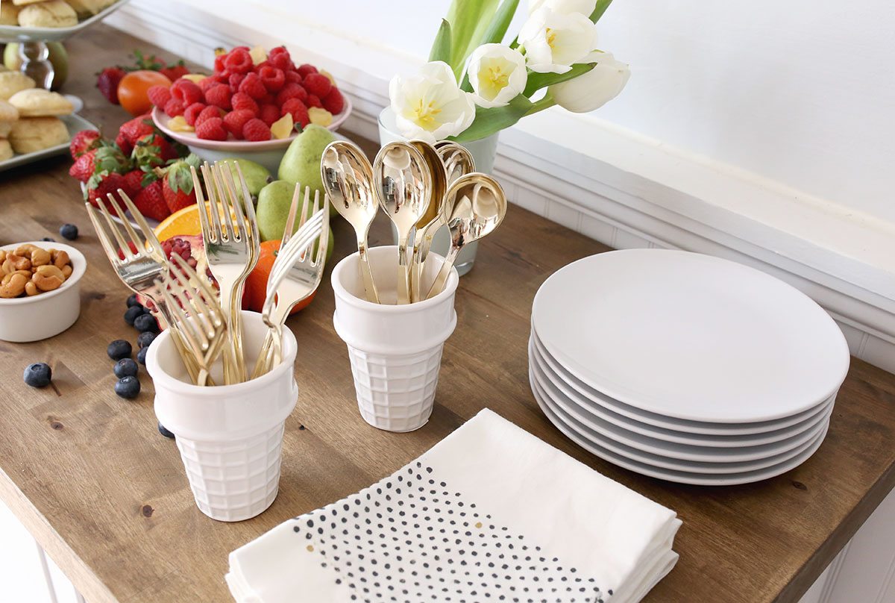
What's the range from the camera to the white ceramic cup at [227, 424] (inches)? 27.0 in.
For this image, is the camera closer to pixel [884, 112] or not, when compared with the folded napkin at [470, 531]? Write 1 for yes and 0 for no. 0
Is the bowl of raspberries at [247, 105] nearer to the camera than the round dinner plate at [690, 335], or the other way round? The round dinner plate.
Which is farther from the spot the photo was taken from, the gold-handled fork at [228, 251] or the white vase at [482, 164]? The white vase.
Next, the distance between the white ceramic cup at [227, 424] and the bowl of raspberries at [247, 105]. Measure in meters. 0.420 m.
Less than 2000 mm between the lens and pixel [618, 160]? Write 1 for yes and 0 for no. 1
